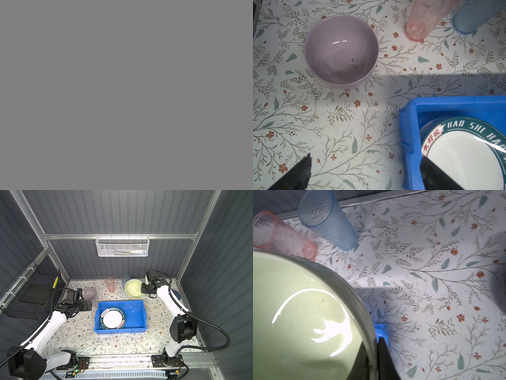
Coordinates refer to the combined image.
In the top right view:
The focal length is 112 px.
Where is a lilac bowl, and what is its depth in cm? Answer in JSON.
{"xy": [341, 50], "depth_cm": 30.1}
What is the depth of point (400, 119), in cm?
25.4
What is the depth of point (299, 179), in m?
0.080
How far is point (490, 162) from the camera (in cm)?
21.5
